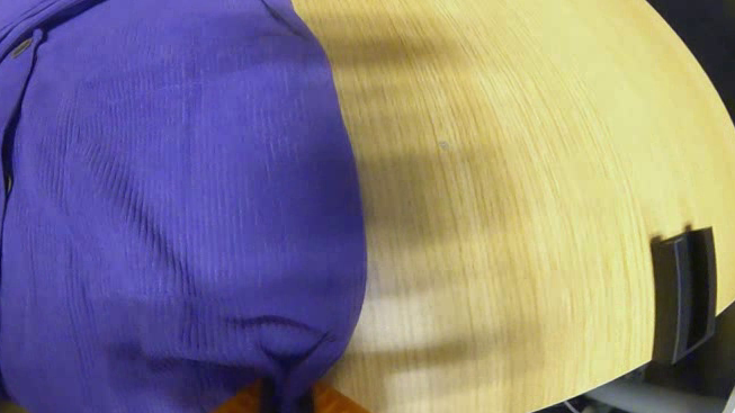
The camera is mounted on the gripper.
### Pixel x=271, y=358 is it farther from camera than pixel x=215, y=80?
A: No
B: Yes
A

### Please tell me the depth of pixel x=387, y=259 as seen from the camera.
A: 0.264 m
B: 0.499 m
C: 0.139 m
C

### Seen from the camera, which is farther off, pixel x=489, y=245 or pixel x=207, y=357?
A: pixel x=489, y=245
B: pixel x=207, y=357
A

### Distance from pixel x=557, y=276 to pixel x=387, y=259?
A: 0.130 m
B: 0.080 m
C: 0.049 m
B

